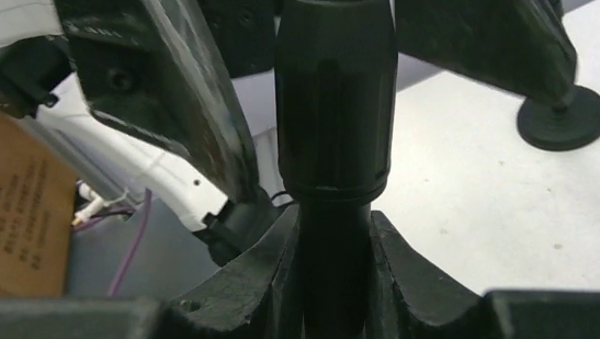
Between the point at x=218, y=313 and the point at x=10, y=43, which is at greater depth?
point at x=10, y=43
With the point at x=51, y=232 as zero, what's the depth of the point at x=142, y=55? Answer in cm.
-68.9
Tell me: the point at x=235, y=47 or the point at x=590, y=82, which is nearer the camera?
point at x=235, y=47
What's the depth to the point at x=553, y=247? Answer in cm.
48.5
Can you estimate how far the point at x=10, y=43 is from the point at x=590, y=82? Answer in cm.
66.4
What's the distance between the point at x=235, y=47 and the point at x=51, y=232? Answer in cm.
78.2
